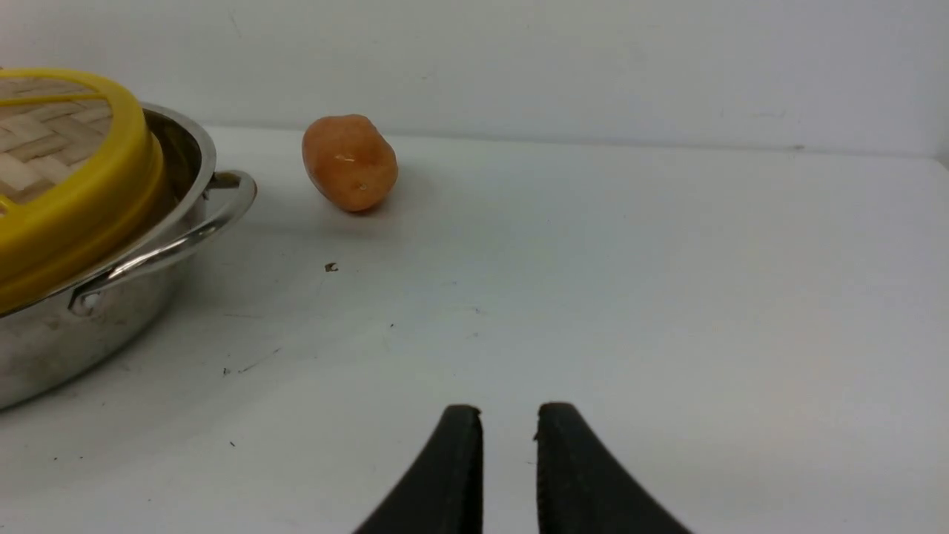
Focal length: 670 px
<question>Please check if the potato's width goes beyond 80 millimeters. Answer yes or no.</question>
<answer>No.</answer>
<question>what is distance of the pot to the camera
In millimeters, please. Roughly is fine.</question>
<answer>Approximately 284 millimeters.</answer>
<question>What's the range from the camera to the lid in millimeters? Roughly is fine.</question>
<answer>Approximately 311 millimeters.</answer>
